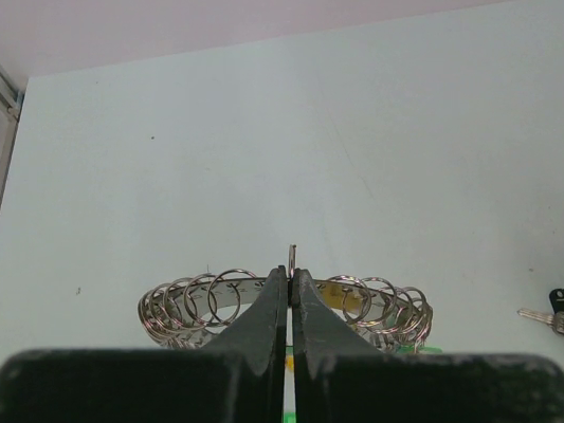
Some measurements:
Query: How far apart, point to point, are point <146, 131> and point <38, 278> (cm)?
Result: About 22.5 centimetres, straight-line.
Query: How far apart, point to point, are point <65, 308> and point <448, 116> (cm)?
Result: About 50.7 centimetres, straight-line.
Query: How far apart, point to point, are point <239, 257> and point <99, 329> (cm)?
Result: About 15.5 centimetres, straight-line.
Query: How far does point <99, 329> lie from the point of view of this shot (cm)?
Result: 40.7 centimetres, roughly.
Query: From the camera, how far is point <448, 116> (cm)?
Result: Around 54.0 centimetres.
